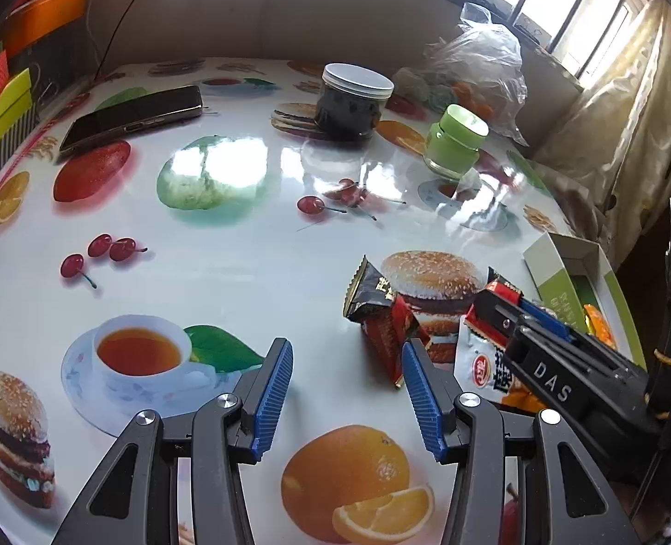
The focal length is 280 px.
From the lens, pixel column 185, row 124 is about 21.7 centimeters away.
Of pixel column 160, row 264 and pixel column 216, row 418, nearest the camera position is pixel column 216, row 418.
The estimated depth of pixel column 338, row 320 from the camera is 15.4 centimeters.
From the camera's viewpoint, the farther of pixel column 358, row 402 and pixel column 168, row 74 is pixel column 168, row 74.
